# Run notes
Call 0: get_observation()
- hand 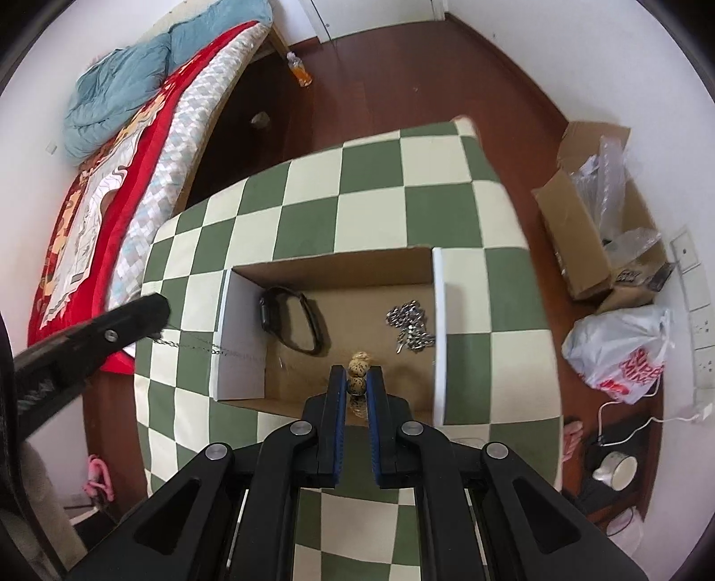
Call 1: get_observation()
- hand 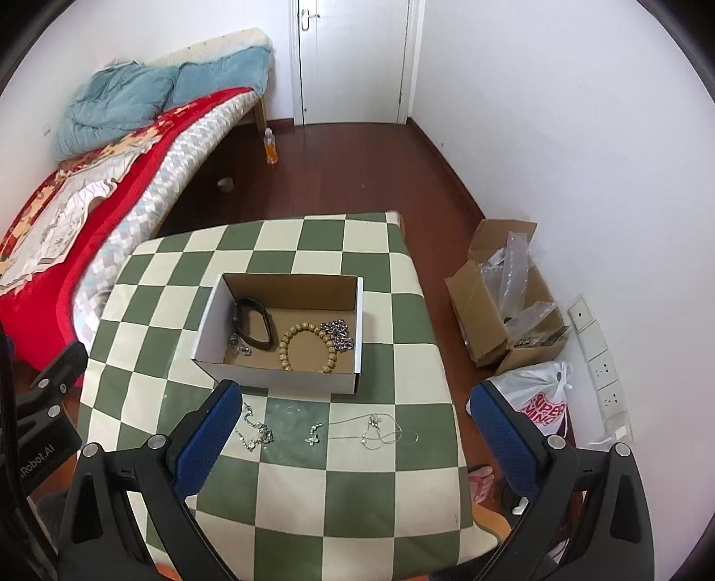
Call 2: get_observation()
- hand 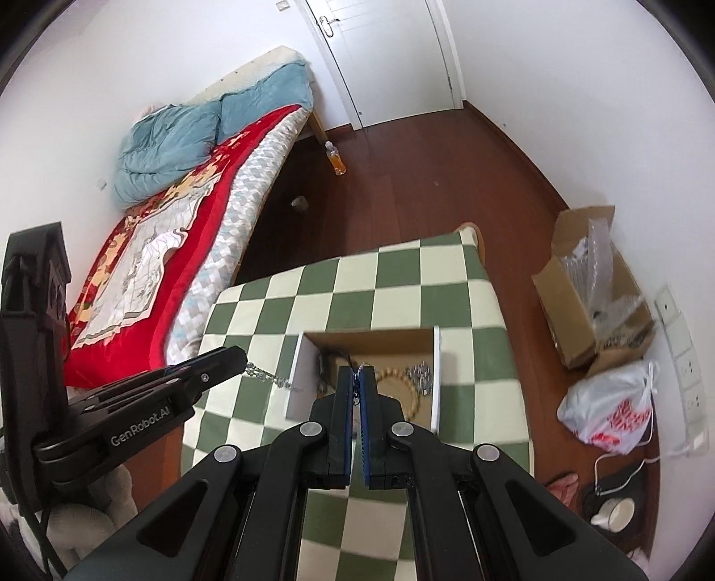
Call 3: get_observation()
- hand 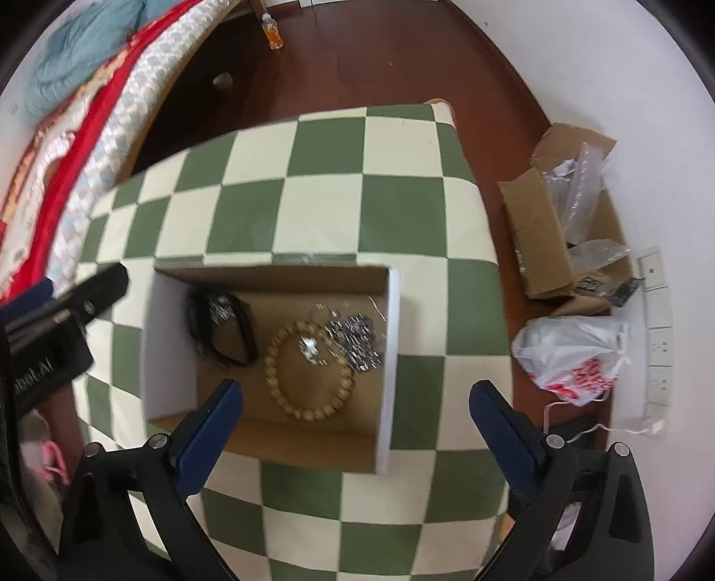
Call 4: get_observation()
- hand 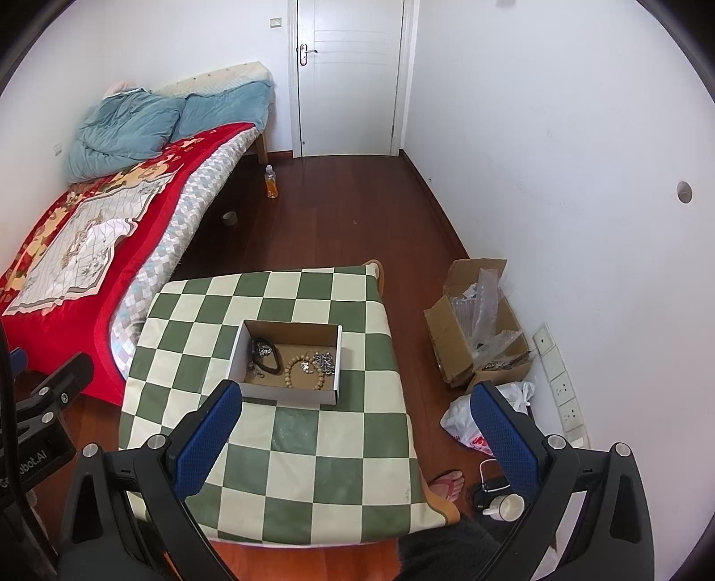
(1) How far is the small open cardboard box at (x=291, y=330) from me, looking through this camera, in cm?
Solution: 47.0 cm
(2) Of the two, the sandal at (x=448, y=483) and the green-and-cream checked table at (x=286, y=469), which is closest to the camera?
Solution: the green-and-cream checked table
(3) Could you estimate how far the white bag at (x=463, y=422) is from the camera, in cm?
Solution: 73.2 cm
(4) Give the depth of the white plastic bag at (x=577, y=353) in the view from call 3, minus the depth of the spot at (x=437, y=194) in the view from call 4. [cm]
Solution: -109.9 cm
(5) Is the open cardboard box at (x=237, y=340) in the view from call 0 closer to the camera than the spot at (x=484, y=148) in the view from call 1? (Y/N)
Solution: Y
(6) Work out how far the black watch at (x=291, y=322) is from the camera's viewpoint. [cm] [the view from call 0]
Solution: 26.9 cm
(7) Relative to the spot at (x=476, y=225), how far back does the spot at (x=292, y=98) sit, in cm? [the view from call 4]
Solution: 54.2 cm
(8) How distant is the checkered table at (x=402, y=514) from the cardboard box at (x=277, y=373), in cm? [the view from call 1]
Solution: 20.1 cm
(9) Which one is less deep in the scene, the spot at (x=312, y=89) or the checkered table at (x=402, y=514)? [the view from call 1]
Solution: the checkered table at (x=402, y=514)
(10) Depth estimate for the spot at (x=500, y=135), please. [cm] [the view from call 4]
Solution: 81.2 cm
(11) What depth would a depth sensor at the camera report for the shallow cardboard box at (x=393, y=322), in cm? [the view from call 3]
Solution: 14.2 cm
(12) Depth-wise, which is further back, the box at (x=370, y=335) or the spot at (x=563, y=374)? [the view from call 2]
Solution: the spot at (x=563, y=374)
